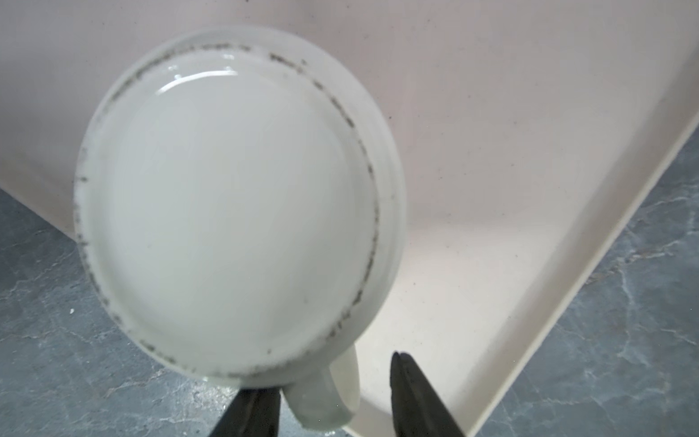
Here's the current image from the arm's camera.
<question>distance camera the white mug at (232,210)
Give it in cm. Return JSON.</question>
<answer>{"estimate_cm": 6.6}</answer>
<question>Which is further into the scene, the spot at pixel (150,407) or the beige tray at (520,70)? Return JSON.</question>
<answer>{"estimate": "spot at pixel (150,407)"}</answer>
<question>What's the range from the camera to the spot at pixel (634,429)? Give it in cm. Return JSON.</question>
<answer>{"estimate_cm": 15.9}</answer>
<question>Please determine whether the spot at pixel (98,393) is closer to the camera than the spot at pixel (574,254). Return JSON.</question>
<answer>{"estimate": false}</answer>
